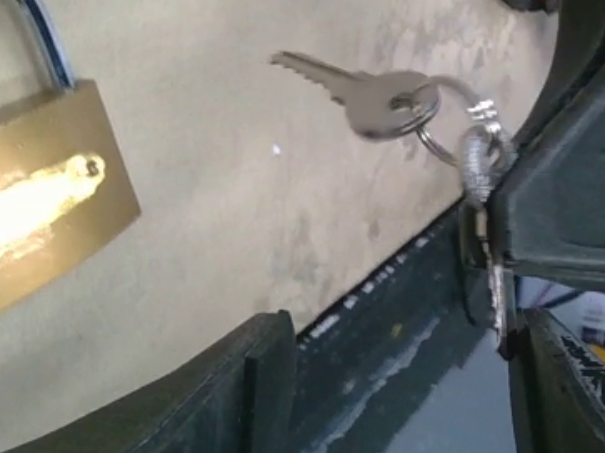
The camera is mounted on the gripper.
For this image, is the spot at pixel (269, 9) less than 0.25 m away from the camera?
No
Can you tell me whether the spot at pixel (322, 90) or the spot at pixel (412, 342) is closer to the camera?
The spot at pixel (322, 90)
Find the distance between the spot at pixel (49, 388) and the camera.
Approx. 0.26 m
What's the camera depth reading for the spot at pixel (502, 17)?
Approx. 0.55 m
What's the length of the vector from the spot at pixel (322, 90) to the spot at pixel (412, 342)?
Approx. 0.19 m
Estimate depth: the spot at pixel (224, 262).
Approx. 0.33 m
